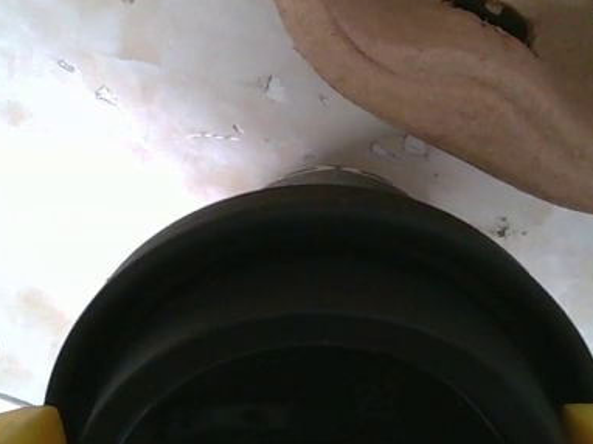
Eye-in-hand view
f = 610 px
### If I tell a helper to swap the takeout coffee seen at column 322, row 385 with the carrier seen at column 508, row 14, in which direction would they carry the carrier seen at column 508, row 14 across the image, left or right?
left

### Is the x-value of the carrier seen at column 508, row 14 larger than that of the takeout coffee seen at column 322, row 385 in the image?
yes

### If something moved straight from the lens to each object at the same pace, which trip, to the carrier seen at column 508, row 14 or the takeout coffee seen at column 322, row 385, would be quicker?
the takeout coffee

